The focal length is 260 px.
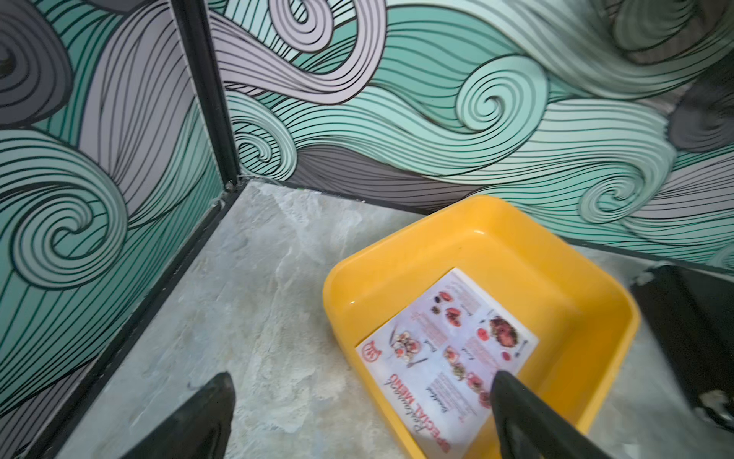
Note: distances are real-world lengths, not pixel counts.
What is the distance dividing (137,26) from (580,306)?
66.1 cm

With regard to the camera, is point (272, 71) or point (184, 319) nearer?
point (184, 319)

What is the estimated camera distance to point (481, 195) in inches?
17.22

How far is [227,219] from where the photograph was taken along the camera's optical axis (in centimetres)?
41.7

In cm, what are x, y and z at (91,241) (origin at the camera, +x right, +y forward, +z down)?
(-29.7, 28.2, 0.8)

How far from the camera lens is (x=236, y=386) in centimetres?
26.6

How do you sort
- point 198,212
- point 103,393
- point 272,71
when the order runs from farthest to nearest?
1. point 198,212
2. point 272,71
3. point 103,393

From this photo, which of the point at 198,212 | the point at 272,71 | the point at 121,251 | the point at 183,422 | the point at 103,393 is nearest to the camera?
the point at 183,422

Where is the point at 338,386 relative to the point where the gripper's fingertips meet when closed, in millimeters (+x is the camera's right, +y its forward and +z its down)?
(-25, 182, 103)

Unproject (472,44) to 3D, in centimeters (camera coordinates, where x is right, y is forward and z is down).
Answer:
(15.2, 35.2, -24.3)

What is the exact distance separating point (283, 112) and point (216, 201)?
0.20 m

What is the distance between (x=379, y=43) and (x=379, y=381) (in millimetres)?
413

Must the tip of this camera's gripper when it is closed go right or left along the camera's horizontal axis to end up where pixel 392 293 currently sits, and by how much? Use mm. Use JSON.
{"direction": "right", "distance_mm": 43}

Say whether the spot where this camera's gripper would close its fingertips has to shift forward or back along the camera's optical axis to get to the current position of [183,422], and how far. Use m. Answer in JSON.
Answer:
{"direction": "back", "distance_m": 0.025}

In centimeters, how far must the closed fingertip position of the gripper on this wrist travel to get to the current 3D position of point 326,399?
20.9

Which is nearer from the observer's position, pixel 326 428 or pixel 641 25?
pixel 326 428

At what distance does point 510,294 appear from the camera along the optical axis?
391 mm

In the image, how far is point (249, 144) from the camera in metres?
0.49

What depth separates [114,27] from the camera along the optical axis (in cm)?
26.7

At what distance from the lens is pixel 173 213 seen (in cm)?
39.4

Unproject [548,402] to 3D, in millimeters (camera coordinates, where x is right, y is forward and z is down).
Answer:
(204, 280, 172)

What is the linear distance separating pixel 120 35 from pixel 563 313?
2.110 ft

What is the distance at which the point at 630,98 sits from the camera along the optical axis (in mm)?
374

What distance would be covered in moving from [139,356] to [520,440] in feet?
1.15

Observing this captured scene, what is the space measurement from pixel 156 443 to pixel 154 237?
0.39 metres

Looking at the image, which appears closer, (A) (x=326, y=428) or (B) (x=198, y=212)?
(A) (x=326, y=428)

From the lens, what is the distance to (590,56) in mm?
347
